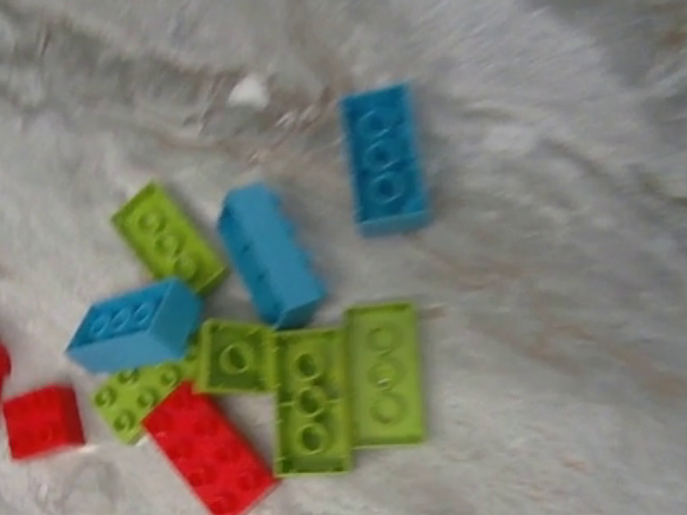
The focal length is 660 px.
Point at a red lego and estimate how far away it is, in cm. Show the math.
Location: (206, 448)
Opposite edges: (164, 401), (252, 505)
Apparent size = √((252 - 164)² + (505 - 401)²) = 136 px
Physical size ≈ 6.3 cm
Distance from the camera = focal length × physical size / apparent size = 660 × 6.3 / 136 = 30.6 cm
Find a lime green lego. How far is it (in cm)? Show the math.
Location: (154, 226)
Opposite edges: (145, 267), (194, 225)
Apparent size = √((194 - 145)² + (267 - 225)²) = 65 px
Physical size ≈ 3.2 cm
Distance from the camera = focal length × physical size / apparent size = 660 × 3.2 / 65 = 32.5 cm
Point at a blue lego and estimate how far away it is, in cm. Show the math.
Location: (378, 116)
Opposite edges: (373, 92), (395, 233)
Apparent size = √((395 - 373)² + (233 - 92)²) = 143 px
Physical size ≈ 6.6 cm
Distance from the camera = focal length × physical size / apparent size = 660 × 6.6 / 143 = 30.5 cm
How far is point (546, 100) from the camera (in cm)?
30.2
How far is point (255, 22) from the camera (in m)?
0.35
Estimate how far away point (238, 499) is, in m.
0.29
